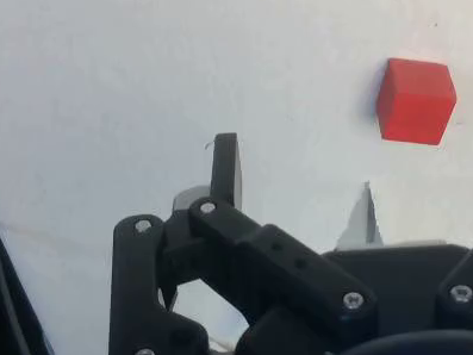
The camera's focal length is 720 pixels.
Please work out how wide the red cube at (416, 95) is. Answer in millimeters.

64 mm

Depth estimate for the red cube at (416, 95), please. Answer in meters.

0.567 m

